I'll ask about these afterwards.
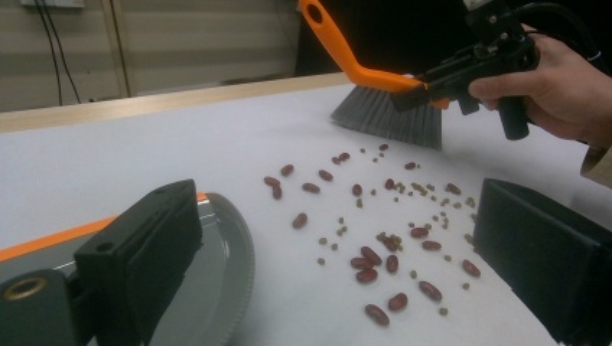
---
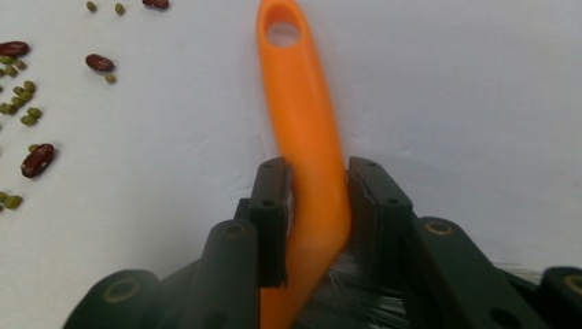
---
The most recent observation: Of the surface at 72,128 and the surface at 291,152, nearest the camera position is the surface at 291,152.
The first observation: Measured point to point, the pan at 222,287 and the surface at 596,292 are 180 mm apart.
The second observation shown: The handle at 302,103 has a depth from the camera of 95 mm.
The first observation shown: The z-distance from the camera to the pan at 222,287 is 196 mm.
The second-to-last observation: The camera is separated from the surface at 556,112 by 292 mm.
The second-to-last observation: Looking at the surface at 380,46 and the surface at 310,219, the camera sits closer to the surface at 310,219.
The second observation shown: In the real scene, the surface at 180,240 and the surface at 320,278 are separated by 59 mm, point to point.
